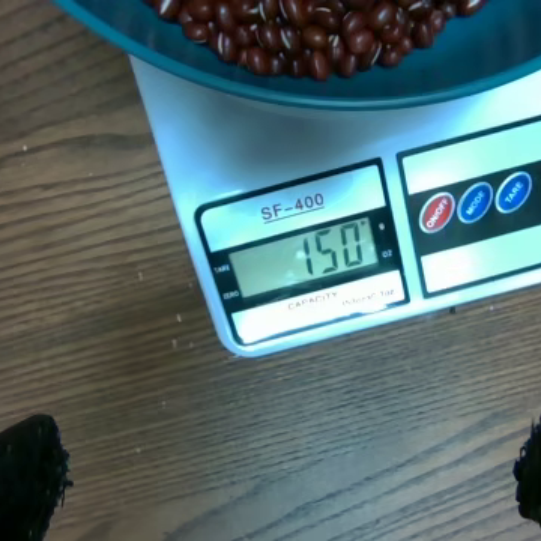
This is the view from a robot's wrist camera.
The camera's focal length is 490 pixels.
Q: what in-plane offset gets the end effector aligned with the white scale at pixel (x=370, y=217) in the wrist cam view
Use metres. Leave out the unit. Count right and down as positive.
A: (0.025, -0.012)
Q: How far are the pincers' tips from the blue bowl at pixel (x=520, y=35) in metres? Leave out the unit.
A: 0.101
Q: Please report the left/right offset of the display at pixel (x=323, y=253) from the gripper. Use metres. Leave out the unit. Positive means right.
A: 0.008
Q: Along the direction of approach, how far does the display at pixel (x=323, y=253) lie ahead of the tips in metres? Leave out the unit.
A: 0.094
